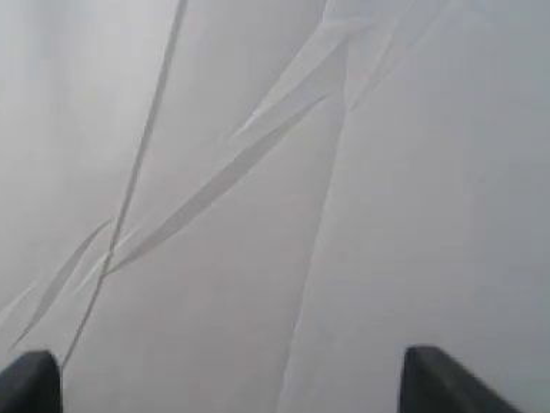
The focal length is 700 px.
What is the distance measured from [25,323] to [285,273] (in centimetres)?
20.7

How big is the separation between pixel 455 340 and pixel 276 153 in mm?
171

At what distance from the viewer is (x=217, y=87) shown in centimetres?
46.9

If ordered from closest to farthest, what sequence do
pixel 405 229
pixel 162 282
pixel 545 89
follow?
1. pixel 545 89
2. pixel 405 229
3. pixel 162 282

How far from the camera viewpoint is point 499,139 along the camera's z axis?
44.8 cm

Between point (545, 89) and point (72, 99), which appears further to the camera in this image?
point (72, 99)

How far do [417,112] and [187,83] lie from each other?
151mm

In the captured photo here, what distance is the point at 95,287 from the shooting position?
0.511m

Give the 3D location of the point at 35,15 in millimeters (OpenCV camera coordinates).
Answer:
(-166, -132, 481)

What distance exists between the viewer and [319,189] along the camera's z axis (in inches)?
18.60

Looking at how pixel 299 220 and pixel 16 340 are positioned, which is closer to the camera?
pixel 299 220

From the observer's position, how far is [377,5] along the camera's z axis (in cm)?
44.5

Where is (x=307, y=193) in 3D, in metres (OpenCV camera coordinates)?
(0.022, -0.009, 0.474)

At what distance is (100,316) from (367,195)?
0.215 meters

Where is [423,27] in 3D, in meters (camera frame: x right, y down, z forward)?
(0.091, -0.110, 0.444)

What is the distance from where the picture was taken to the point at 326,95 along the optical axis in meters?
0.460

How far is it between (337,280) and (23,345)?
0.813ft

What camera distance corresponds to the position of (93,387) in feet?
1.731

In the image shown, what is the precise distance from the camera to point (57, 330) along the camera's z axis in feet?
1.719

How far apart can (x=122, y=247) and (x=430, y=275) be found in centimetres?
21.5

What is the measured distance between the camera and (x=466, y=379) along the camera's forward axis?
0.105 meters

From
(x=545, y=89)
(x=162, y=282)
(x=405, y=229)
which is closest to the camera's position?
(x=545, y=89)
